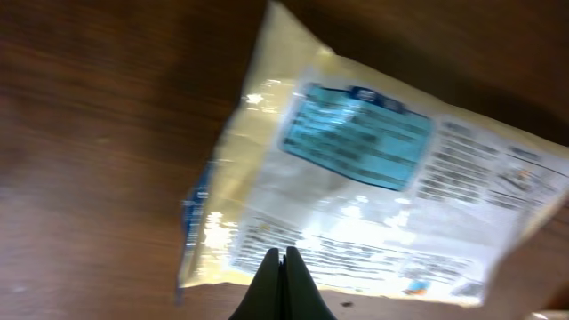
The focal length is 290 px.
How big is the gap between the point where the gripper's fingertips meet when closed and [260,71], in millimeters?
80

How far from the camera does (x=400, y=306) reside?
0.232 metres

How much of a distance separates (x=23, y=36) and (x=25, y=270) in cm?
12.8

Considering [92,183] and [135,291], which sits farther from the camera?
[135,291]

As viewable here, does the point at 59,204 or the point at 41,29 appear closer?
the point at 41,29

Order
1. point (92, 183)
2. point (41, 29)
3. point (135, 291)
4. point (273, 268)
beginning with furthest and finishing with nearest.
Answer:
point (135, 291) > point (92, 183) > point (41, 29) > point (273, 268)

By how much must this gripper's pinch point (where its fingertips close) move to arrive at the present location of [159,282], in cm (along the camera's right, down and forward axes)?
(-7.8, 4.3, 8.5)

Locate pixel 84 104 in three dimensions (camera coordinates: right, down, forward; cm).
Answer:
(-8.9, -2.5, 12.7)

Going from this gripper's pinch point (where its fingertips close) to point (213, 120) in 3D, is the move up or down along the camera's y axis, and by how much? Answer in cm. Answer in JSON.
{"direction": "up", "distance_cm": 5.3}

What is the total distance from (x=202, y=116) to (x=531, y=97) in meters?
0.183

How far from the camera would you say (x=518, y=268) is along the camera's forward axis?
9.27 inches

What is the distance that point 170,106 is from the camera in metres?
0.134

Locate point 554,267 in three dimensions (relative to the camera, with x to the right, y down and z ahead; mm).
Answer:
(228, 90, 242)

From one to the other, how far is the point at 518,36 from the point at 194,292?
0.778 feet

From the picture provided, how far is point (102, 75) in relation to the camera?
0.123 metres

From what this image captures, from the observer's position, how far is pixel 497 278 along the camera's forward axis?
23.6 centimetres

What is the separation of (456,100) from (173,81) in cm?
14.6

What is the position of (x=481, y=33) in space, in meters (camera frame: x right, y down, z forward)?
(0.098, -0.063, 0.142)

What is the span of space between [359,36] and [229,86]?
0.065 m

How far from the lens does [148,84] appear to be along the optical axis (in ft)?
0.420

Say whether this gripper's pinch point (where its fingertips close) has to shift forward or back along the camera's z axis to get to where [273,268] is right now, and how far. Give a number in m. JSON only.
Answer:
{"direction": "back", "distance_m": 0.019}

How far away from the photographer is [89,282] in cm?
17.1

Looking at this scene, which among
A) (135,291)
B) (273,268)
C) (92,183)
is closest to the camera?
(273,268)

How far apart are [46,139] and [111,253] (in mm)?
73

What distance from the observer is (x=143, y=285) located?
179 mm

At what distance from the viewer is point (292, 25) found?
0.123 metres

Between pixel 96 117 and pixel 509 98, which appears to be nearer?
pixel 96 117
